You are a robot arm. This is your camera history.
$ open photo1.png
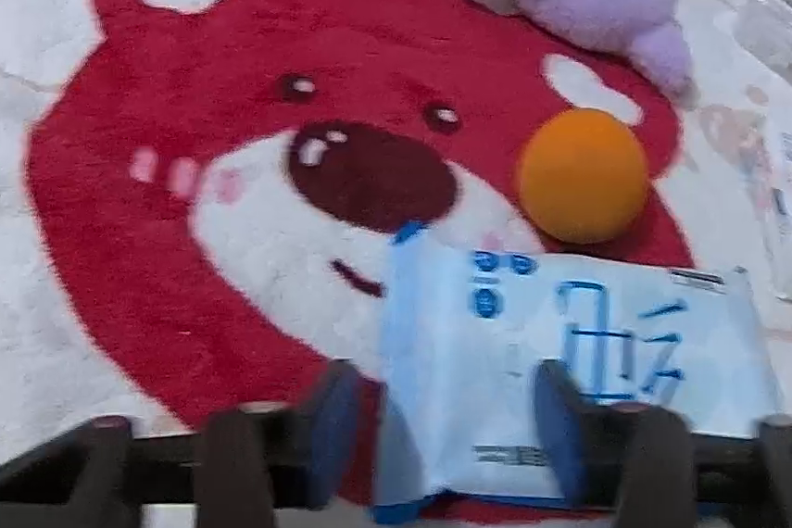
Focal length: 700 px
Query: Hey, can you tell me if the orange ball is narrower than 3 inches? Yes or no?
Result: yes
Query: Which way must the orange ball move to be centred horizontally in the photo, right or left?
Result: left
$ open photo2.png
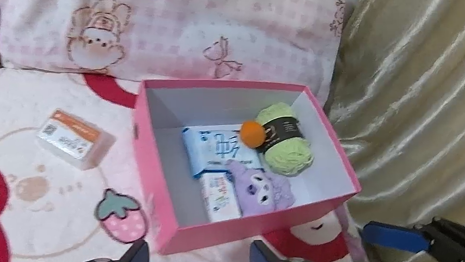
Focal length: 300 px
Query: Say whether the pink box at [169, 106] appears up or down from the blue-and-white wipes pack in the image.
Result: up
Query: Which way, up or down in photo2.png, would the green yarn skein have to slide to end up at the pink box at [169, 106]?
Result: up
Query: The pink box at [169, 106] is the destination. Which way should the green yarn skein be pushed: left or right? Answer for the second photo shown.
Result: left
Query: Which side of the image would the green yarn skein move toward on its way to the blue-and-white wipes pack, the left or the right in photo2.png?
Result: left
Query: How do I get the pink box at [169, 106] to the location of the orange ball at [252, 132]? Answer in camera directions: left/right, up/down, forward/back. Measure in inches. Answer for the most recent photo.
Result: right by 4.9, down by 1.3 and forward by 1.0
